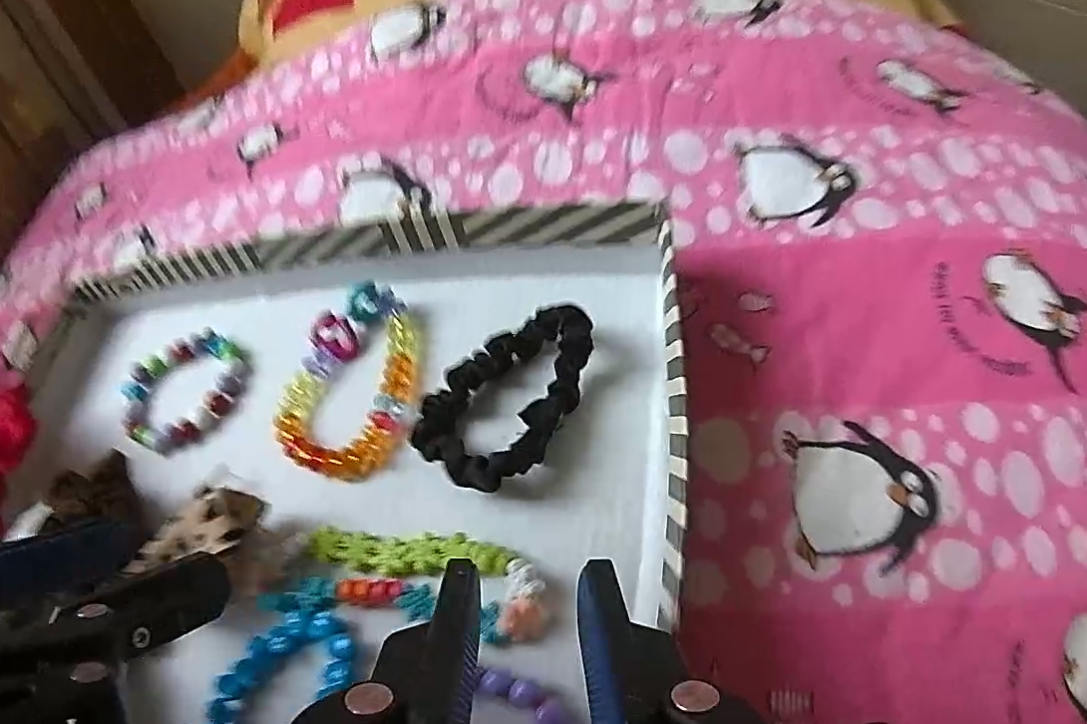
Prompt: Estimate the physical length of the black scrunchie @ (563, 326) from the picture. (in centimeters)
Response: 7.0 cm.

